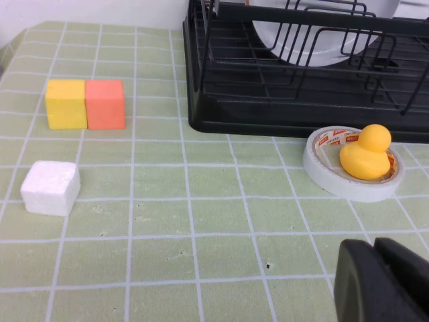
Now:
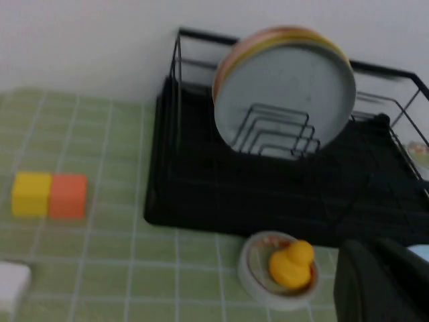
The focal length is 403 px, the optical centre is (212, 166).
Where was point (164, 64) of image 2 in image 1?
out of view
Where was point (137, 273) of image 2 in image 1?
[194, 174]
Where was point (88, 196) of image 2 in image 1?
[127, 109]
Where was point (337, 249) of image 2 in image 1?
[413, 144]
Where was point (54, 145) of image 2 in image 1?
[82, 68]
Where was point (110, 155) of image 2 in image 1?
[143, 74]
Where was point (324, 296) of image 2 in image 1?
[408, 186]
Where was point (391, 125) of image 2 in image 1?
out of view
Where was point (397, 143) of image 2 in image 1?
out of view
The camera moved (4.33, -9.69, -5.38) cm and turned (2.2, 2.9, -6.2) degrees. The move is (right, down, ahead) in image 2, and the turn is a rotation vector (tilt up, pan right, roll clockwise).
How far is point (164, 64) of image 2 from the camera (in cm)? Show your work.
In image 1: out of view, so can't triangulate
Depth by eye ≈ 66.2 cm
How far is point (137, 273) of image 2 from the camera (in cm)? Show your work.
In image 1: (194, 174)
Lens distortion: small
Corrected for the turn = (194, 174) rotated by (-2.2, -2.9, 6.2) degrees = (172, 186)
Disparity in y = 186 − 273 = -87 px
Pixels from centre = 186 − 166 = 20 px
Depth = (focal length × move down − pixels from centre × move ahead) / disparity = (403 × (-9.69) − 20 × (-5.38)) / (-87) = (-3905.07 − (-107.6)) / (-87) = -3797.47 / (-87) = 43.6 cm
